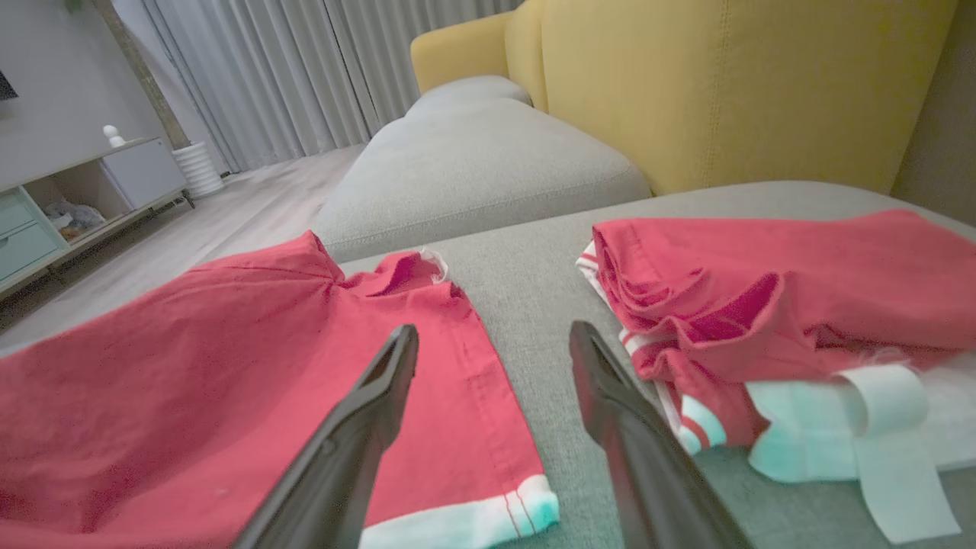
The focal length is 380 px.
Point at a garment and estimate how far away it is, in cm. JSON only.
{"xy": [168, 402], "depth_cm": 17.2}
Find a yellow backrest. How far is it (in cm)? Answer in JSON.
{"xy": [736, 90], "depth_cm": 42.6}
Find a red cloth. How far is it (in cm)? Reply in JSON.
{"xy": [764, 300], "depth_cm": 12.4}
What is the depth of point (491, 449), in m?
0.150
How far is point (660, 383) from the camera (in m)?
0.167
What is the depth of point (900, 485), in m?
0.114
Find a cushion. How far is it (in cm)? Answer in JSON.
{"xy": [479, 166], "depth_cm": 60.2}
